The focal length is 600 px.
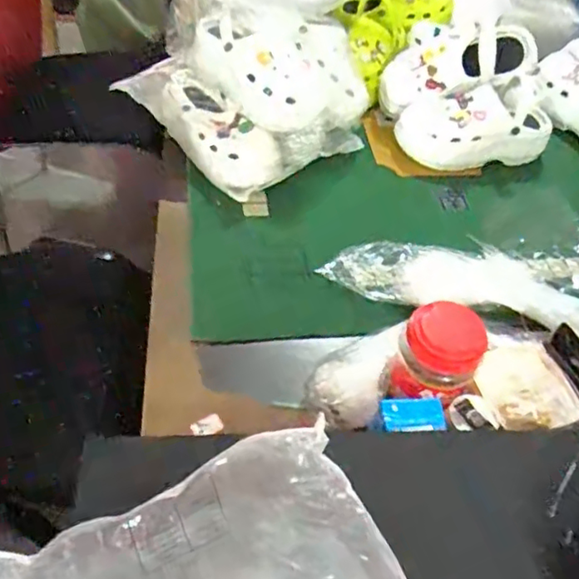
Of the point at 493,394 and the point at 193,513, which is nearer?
the point at 193,513

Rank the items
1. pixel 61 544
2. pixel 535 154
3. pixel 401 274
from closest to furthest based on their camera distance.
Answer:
pixel 61 544
pixel 401 274
pixel 535 154

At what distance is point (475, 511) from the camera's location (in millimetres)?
564

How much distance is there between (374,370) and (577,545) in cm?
26.8

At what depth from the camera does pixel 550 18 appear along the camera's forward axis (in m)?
1.358

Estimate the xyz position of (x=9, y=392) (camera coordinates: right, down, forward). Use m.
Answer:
(-0.425, 0.156, 0.913)

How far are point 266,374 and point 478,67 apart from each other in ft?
2.070

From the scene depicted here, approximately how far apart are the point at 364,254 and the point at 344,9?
589 millimetres

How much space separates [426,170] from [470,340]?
0.481 meters

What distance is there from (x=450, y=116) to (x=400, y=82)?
12.0 cm

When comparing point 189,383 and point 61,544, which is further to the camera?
point 189,383

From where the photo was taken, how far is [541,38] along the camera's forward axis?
131.9 centimetres

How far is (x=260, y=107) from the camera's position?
0.919m

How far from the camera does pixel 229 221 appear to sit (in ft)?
3.029

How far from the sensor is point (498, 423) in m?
0.656

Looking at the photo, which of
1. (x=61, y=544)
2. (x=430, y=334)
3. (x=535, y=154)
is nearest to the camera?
(x=61, y=544)

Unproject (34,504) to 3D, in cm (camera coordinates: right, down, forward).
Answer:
(-37.3, 31.5, 88.2)

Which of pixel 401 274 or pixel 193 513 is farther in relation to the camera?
pixel 401 274

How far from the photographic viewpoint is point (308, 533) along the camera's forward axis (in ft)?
1.674

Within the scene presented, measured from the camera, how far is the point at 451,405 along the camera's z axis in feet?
2.200

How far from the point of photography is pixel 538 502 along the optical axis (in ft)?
1.873

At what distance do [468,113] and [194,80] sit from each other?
1.502 ft

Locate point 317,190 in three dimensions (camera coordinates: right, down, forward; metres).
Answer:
(0.045, -0.161, 0.979)
